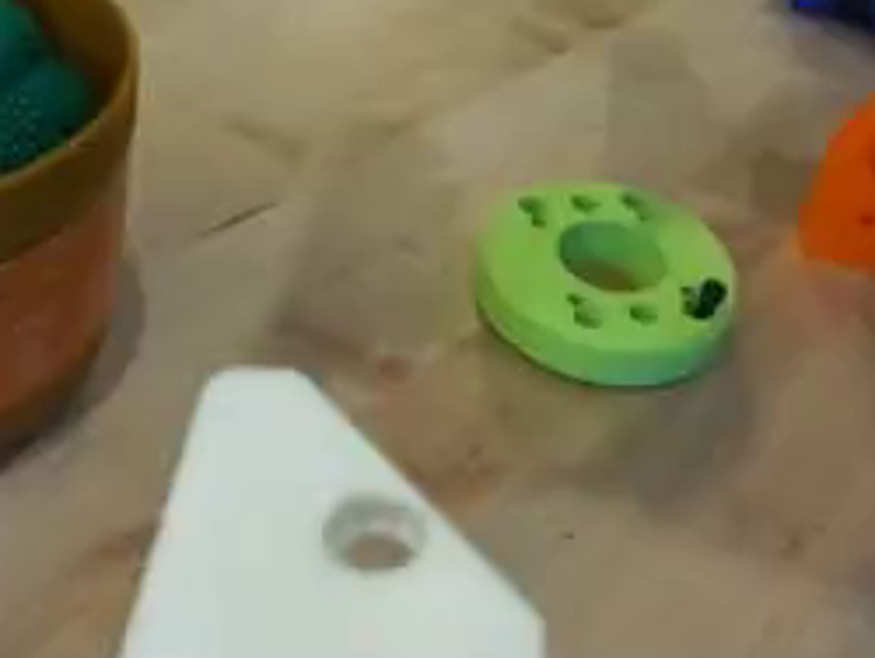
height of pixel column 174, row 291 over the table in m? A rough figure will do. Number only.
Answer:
0.00
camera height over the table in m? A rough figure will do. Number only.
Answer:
0.28
